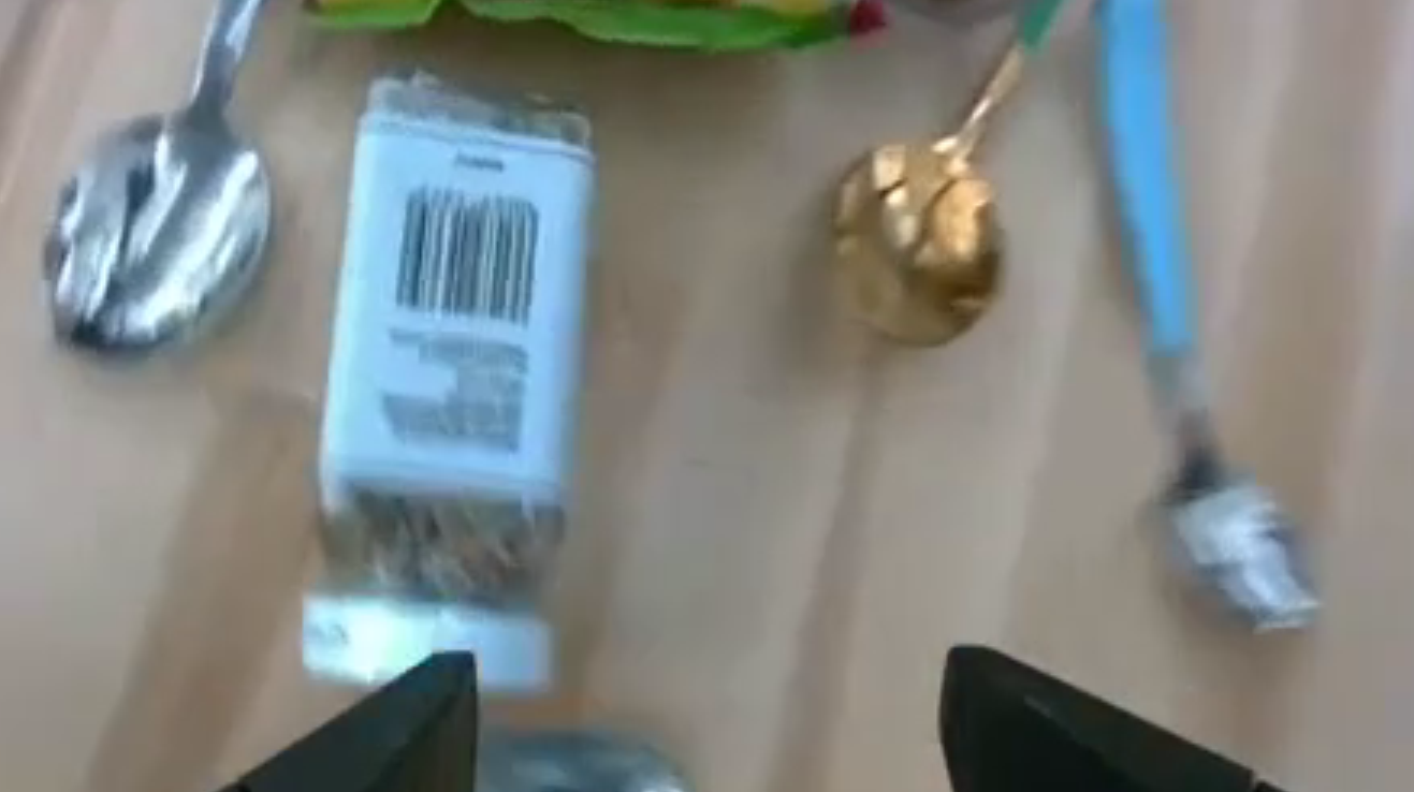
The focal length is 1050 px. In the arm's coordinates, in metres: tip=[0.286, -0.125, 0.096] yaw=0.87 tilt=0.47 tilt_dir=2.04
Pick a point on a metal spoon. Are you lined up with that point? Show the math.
Metal spoon: at (156, 239)
Spot straight below the gripper: (568, 643)
Gap right in the image ~ -0.079 m
Gap up in the image ~ 0.075 m
Image right, in the arm's axes = (cos(yaw), sin(yaw)) = (cos(0.87), sin(0.87)) = (0.645, 0.764)
Image up, in the arm's axes = (-sin(yaw), cos(yaw)) = (-0.764, 0.645)
Move = gap right * image right + gap up * image up = -0.079 * (0.645, 0.764) + 0.075 * (-0.764, 0.645) = (-0.108, -0.012) m
Target = tip + move = (0.286, -0.125) + (-0.108, -0.012) = (0.178, -0.137) m
Distance to move = sqrt((-0.108)**2 + (-0.012)**2) = 0.109 m
Lined up (within 0.02 m)? 0.109 >= 0.02, so no
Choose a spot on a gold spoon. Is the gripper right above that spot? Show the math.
Gold spoon: at (916, 204)
Spot straight below the gripper: (568, 643)
Gap right in the image ~ 0.068 m
Gap up in the image ~ 0.090 m
Image right, in the arm's axes = (cos(yaw), sin(yaw)) = (cos(0.87), sin(0.87)) = (0.645, 0.764)
Image up, in the arm's axes = (-sin(yaw), cos(yaw)) = (-0.764, 0.645)
Move = gap right * image right + gap up * image up = 0.068 * (0.645, 0.764) + 0.090 * (-0.764, 0.645) = (-0.025, 0.110) m
Target = tip + move = (0.286, -0.125) + (-0.025, 0.110) = (0.261, -0.015) m
Distance to move = sqrt((-0.025)**2 + 0.110**2) = 0.113 m
Lined up (within 0.02 m)? 0.113 >= 0.02, so no
